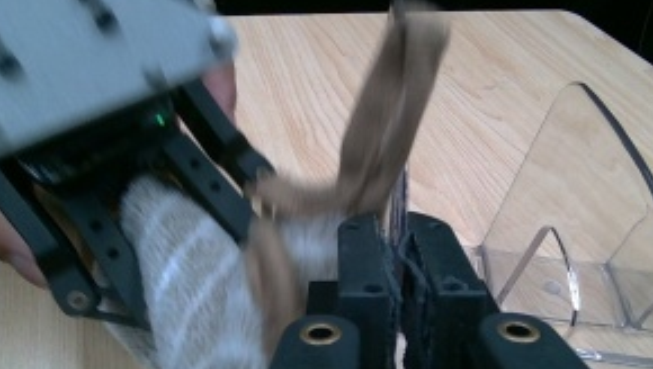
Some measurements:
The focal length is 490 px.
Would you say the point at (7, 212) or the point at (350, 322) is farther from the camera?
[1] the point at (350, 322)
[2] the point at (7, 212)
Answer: 2
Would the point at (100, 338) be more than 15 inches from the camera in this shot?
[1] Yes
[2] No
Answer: 2
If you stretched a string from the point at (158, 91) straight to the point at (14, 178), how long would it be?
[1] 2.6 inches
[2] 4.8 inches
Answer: 1
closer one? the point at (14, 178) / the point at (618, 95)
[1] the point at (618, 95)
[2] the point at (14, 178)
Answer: 2
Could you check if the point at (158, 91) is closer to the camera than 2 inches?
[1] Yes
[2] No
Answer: 2
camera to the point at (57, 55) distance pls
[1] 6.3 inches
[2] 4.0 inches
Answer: 2
